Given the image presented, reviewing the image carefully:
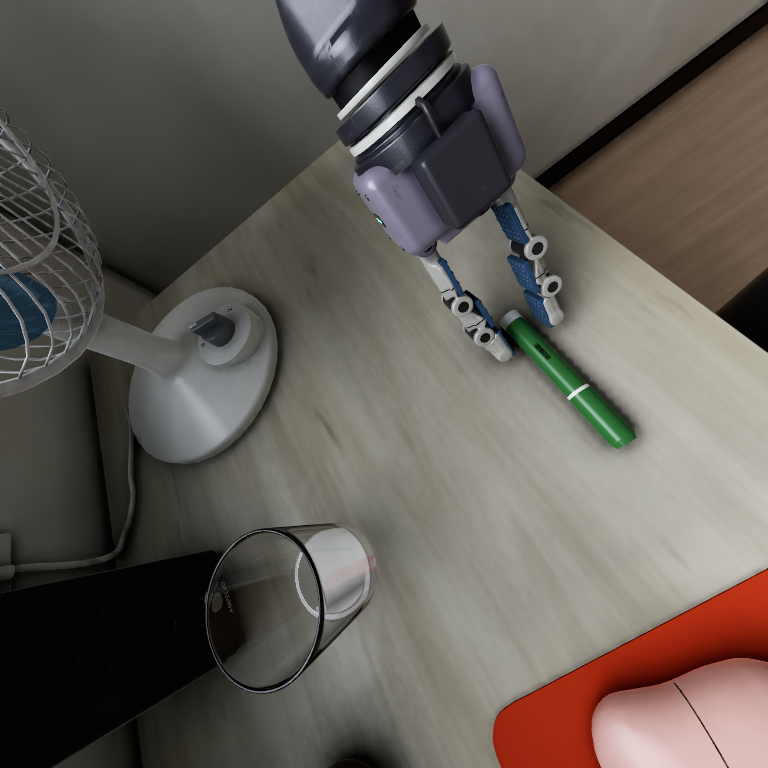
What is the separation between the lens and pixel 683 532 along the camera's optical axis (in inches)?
7.90

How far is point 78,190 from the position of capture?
0.554m

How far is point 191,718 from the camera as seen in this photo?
275 millimetres

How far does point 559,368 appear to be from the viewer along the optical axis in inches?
9.31

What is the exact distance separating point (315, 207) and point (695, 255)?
1076mm

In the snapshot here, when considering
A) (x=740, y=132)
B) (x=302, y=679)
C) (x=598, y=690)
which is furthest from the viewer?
(x=740, y=132)

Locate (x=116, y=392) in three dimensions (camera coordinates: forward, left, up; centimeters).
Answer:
(43.4, 35.2, -1.1)

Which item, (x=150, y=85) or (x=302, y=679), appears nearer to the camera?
(x=302, y=679)

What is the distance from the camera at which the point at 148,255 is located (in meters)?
0.685

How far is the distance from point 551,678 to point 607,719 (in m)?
0.033

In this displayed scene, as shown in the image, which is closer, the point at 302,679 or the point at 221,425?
the point at 302,679

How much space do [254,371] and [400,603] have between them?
9.63 inches

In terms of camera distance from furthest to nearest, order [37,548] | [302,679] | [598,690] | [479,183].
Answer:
[37,548]
[302,679]
[598,690]
[479,183]

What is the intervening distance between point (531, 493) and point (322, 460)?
0.571 ft

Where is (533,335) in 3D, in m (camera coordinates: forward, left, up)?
(0.250, -0.113, 0.037)

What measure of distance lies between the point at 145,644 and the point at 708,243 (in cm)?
136.9

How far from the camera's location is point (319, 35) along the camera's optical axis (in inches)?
5.30

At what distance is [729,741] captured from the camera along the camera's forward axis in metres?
0.147

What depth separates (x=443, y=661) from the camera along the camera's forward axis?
0.225m

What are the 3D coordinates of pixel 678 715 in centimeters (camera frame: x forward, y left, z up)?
(15.8, -14.2, -15.9)

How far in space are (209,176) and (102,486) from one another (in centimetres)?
56.8

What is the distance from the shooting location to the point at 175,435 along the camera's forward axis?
0.343 m
